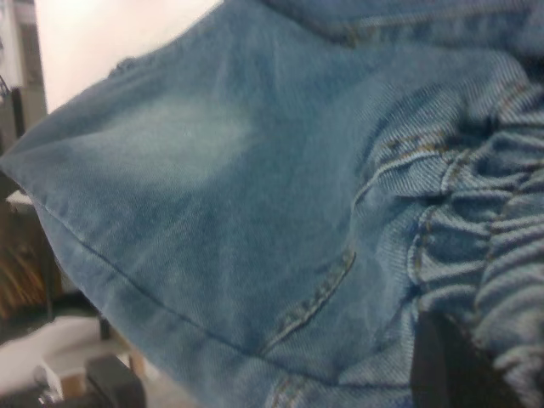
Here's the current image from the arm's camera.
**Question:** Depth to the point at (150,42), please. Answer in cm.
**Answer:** around 53.4 cm

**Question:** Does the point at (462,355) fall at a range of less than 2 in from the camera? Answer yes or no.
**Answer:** no

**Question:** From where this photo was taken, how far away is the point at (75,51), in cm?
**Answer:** around 72.3 cm

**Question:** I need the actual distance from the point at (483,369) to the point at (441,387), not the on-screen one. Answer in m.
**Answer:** around 0.010 m

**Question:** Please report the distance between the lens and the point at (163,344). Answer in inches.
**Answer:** around 9.2 in

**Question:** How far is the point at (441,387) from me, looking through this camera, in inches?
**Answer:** around 3.7 in

